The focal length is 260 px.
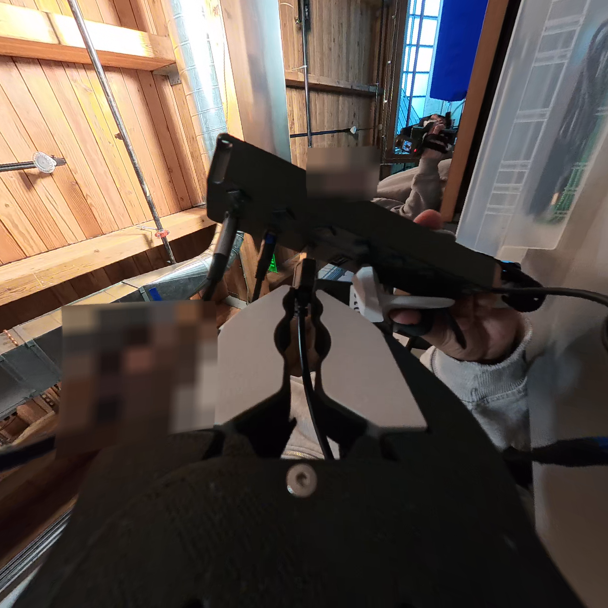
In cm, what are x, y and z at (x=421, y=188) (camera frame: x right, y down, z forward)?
(40.1, -39.1, 86.7)

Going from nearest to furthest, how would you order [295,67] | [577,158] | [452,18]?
1. [577,158]
2. [452,18]
3. [295,67]

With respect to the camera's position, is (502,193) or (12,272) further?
(12,272)

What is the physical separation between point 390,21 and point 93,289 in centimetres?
642.9

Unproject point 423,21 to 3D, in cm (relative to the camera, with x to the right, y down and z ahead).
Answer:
(220.0, -520.1, 469.4)

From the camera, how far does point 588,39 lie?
23.3cm

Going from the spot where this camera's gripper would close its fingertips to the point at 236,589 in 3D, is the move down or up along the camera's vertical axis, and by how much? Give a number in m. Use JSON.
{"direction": "down", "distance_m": 0.050}

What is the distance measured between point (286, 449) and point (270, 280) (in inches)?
129.10

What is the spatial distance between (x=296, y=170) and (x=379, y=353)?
8.7 centimetres

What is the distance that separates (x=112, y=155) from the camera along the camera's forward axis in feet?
6.841

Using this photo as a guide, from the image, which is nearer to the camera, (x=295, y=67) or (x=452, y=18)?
(x=452, y=18)

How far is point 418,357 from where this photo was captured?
86.4 cm

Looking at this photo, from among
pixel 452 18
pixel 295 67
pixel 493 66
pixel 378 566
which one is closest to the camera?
pixel 378 566

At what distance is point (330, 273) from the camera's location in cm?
398.9

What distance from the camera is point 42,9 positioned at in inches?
63.07

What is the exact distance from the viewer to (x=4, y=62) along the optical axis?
153.8cm

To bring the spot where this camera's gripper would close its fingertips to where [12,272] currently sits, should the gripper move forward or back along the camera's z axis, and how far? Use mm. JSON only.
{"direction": "forward", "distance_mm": 1484}

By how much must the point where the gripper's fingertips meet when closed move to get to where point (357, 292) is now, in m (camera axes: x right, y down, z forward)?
(0.036, 0.000, 0.023)

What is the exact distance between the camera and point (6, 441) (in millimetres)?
1855

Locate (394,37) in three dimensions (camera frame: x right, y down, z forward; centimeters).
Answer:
(164.4, -486.2, 465.4)

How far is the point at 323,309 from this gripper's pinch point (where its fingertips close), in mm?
38

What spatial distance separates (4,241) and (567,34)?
107.11 inches

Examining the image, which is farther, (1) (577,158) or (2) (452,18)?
(2) (452,18)

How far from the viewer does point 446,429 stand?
0.064 meters

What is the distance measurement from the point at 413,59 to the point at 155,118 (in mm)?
5340

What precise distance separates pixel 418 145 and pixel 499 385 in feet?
2.711

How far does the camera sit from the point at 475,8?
0.537 meters
